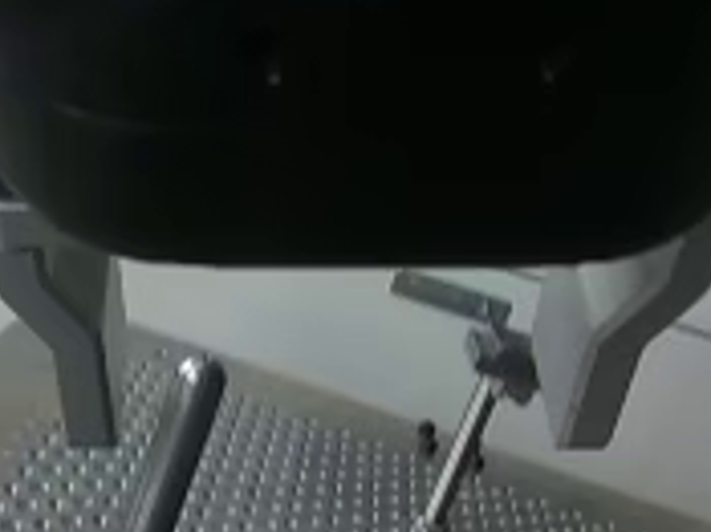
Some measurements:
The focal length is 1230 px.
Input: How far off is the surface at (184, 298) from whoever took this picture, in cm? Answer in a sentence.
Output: Relative to the camera, the surface at (184, 298) sits at a depth of 122.8 cm.
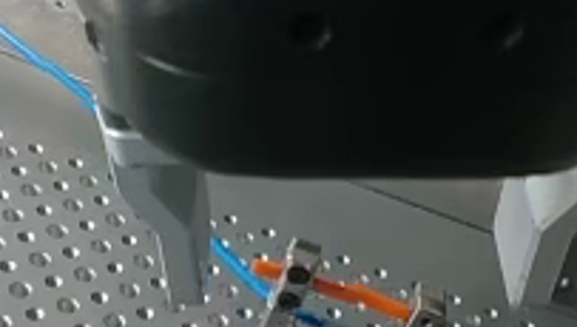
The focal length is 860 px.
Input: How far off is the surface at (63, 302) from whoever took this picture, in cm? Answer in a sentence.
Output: Relative to the camera, the surface at (63, 302) sits at a depth of 35.0 cm.
